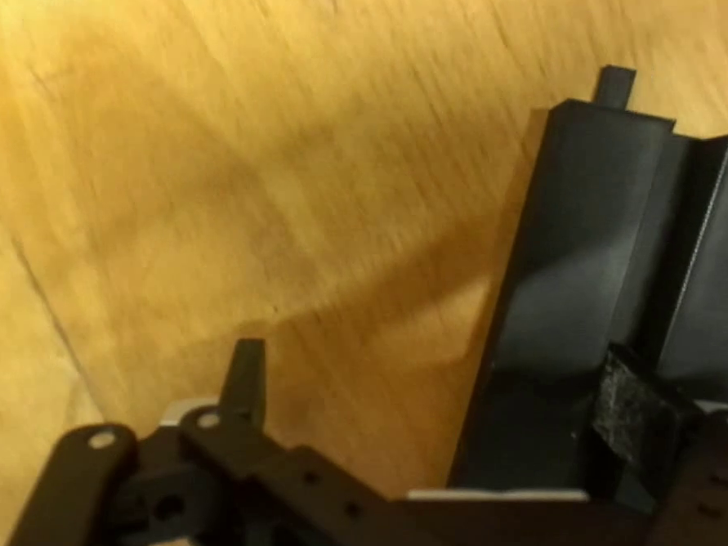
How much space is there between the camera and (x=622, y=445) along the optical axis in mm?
146

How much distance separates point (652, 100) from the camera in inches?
6.34

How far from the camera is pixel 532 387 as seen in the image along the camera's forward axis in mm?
155

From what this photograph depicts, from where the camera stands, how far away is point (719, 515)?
8.8 cm

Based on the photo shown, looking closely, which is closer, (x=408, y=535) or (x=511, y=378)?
(x=408, y=535)

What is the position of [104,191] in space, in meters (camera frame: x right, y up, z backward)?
(-0.074, 0.023, -0.165)

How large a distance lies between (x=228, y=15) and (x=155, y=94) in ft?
0.10

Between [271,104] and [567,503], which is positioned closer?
[567,503]

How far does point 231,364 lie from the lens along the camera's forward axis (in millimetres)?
136

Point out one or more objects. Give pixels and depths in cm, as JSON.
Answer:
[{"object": "grooved black block", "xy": [645, 266], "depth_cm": 15.6}]

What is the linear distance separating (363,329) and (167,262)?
5.9 cm

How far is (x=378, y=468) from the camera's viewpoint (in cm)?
17.3

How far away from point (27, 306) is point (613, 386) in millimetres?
161

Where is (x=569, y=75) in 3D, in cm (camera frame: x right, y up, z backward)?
(5.3, 5.1, -16.1)

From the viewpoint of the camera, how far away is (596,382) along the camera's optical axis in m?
0.16

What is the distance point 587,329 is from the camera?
0.15m

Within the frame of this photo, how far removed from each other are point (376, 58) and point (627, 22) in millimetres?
64

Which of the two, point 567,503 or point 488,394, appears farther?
point 488,394
